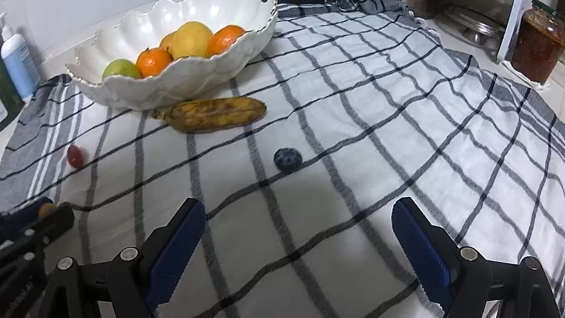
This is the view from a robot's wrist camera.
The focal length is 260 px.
Put a dot at the midpoint of the dark blueberry-like fruit at column 288, row 160 and the banana: is the banana to the dot's left or right?
=> left
A curtain drawn sideways across the camera's view hides the banana sooner than the dark blueberry-like fruit at column 288, row 160. Was it drawn from the right or left?
=> left
